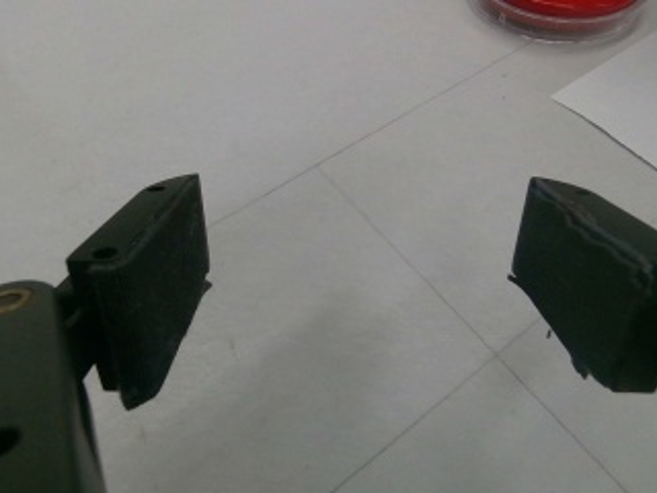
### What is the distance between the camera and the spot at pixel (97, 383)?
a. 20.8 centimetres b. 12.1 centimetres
b

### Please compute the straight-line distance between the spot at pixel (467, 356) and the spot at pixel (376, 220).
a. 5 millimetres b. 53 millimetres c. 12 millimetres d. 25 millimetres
b

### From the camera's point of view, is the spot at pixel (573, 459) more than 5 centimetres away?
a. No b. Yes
b

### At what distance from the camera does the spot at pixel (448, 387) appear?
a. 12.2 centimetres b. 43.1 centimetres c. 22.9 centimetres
a

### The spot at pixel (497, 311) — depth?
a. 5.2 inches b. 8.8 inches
a

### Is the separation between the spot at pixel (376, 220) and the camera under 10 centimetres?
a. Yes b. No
b

